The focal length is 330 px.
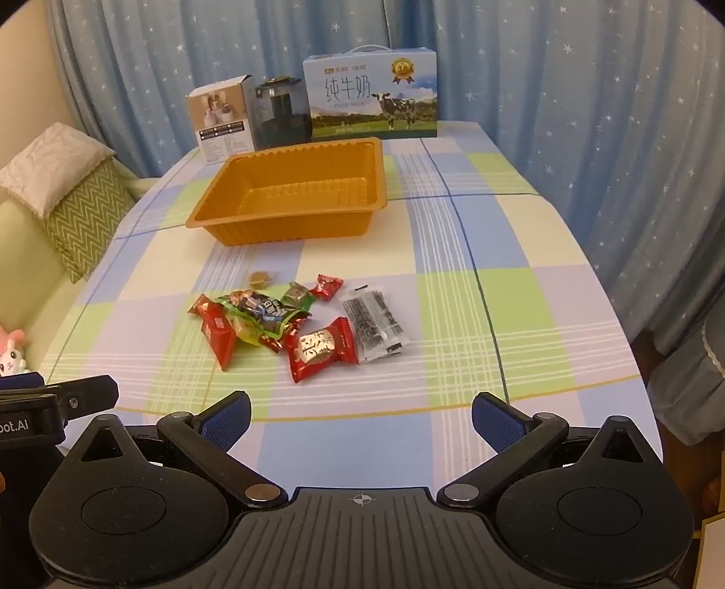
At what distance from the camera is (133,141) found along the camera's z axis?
1.147 meters

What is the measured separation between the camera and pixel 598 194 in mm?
849

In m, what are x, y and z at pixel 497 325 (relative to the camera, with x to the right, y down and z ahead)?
(0.145, 0.013, 0.343)

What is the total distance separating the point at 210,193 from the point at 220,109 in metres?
0.318

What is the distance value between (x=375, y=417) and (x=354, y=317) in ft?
0.342

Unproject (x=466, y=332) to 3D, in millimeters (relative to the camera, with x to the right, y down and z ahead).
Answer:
(108, 20, 342)

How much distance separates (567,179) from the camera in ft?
2.631

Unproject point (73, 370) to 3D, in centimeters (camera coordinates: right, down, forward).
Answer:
(-40.8, 8.0, 34.6)

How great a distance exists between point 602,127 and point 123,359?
1189 mm

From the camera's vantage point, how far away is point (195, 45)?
77.1 centimetres

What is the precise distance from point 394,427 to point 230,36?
1.159 meters

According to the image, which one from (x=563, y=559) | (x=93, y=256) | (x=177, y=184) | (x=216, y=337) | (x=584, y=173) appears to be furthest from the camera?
(x=93, y=256)

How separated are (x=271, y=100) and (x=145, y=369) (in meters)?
0.600

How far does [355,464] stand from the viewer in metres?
0.265

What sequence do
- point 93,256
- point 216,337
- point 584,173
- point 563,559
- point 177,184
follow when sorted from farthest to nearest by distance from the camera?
point 93,256 > point 584,173 > point 177,184 > point 216,337 > point 563,559

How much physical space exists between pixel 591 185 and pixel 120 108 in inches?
73.30

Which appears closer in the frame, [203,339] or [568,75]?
[203,339]

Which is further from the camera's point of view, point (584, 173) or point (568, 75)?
point (584, 173)

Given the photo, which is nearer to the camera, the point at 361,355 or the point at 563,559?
the point at 563,559

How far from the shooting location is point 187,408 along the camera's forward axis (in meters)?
0.308

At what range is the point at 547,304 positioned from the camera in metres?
0.353

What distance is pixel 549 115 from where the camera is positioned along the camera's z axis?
27.53 inches

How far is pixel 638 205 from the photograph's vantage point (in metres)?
0.792
